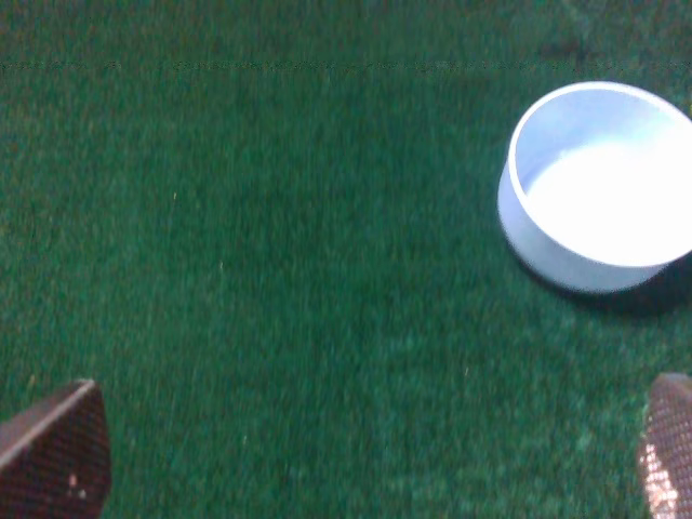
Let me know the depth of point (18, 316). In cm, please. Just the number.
36.2
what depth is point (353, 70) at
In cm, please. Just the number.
44.6
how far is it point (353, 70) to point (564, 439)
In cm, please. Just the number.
26.8
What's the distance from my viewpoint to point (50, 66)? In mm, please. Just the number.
437
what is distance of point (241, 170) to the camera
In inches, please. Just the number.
16.1
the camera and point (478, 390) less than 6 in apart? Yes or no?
No.
